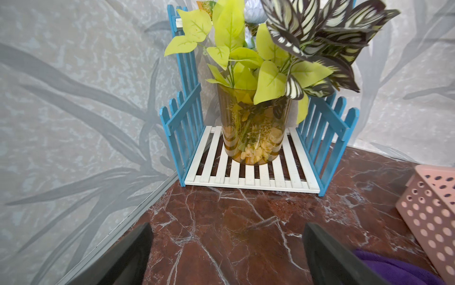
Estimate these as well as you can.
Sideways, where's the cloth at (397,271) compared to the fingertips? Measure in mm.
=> right: 206 mm
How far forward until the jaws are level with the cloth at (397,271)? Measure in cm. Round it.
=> ~4 cm
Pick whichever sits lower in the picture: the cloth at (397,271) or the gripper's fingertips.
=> the cloth at (397,271)
